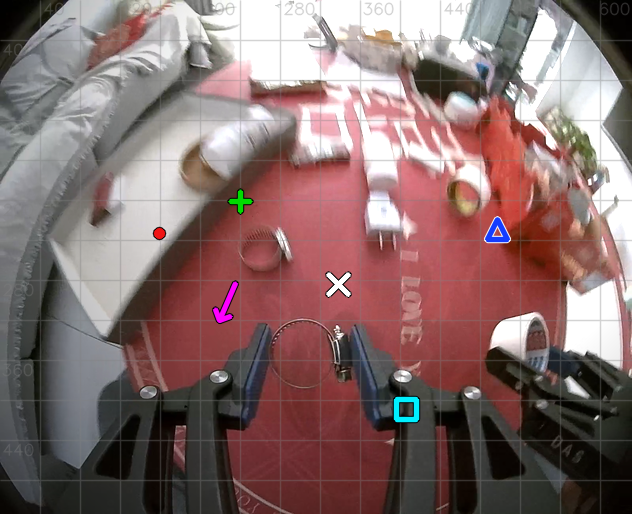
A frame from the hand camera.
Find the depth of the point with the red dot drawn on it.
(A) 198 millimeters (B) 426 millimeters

A

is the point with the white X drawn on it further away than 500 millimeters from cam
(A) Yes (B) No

B

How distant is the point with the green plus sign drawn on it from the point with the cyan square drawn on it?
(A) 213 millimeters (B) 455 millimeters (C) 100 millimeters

A

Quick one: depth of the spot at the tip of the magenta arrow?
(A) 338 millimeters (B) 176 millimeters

B

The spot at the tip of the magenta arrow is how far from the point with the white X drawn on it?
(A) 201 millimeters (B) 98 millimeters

B

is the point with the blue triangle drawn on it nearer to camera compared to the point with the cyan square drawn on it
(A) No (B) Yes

A

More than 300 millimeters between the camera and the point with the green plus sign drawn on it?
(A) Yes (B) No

B

